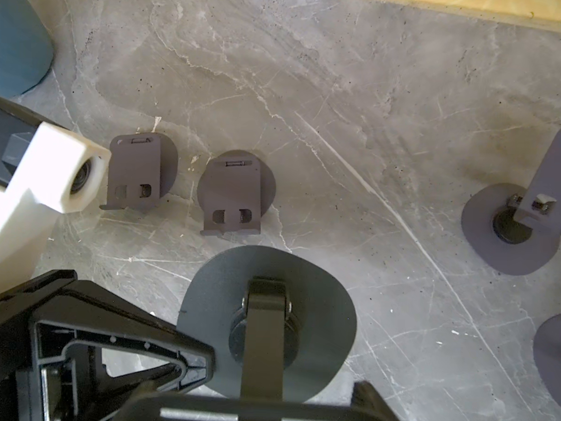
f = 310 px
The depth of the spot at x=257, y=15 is 0.412 meters.
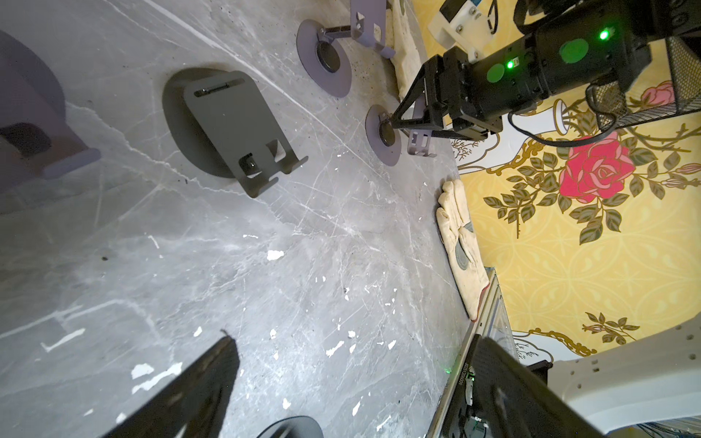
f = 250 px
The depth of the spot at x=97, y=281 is 0.133 meters.
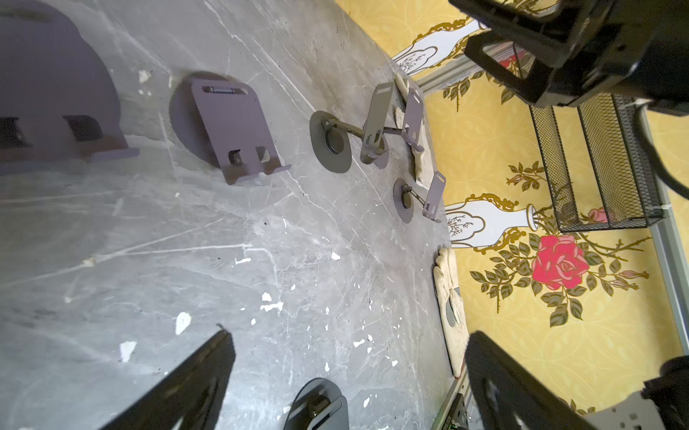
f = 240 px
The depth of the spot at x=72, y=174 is 0.140 meters.
